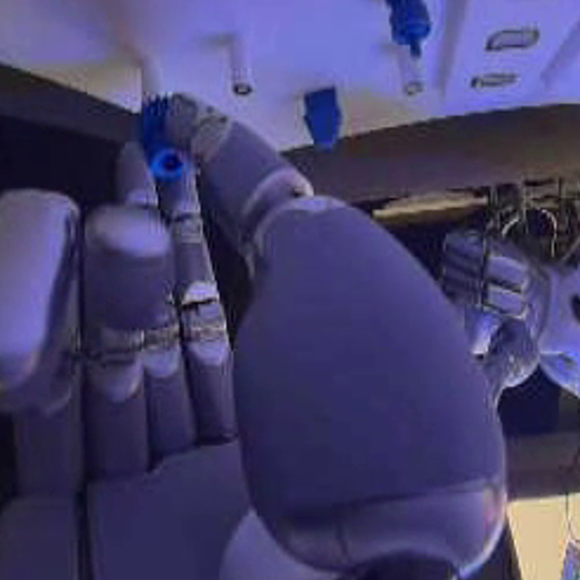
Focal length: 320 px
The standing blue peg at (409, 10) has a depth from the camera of 8.7 cm.
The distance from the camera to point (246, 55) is 11.4 cm.
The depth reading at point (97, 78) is 11.5 cm.
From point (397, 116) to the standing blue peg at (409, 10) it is 12.4 cm.
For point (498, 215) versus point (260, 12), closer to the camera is point (260, 12).
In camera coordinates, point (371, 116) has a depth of 20.3 cm.
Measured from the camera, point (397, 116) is 20.4 cm away.
